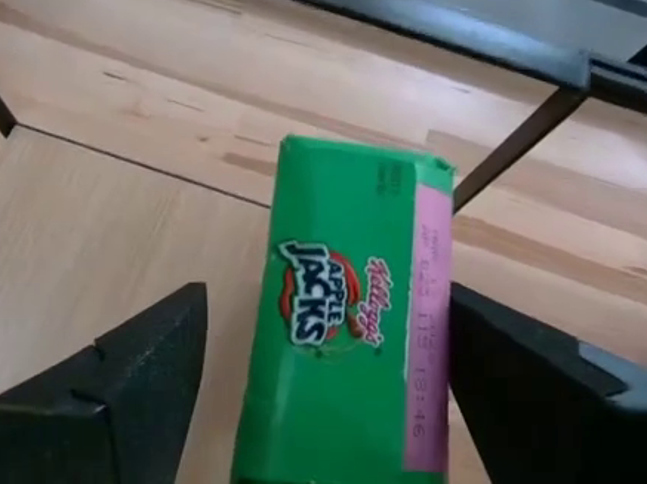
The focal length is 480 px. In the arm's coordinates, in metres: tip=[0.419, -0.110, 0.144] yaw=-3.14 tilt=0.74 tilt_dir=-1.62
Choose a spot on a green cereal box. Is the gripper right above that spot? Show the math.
Green cereal box: at (353, 320)
Spot straight below the gripper: (327, 299)
Offset right in the picture: about 0.002 m
Offset up in the picture: about -0.008 m
Picture right, in the arm's axes = (cos(yaw), sin(yaw)) = (cos(-3.14), sin(-3.14)) = (-1.000, -0.002)
Picture up, in the arm's axes = (-sin(yaw), cos(yaw)) = (0.002, -1.000)
Move = offset right * picture right + offset up * picture up = 0.002 * (-1.000, -0.002) + (-0.008) * (0.002, -1.000) = (-0.002, 0.008) m
Goal = tip + move = (0.419, -0.110) + (-0.002, 0.008) = (0.417, -0.102) m
Length of the move = sqrt((-0.002)^2 + 0.008^2) = 0.008 m
Lined up (within 0.02 m)? 0.008 < 0.02, so yes
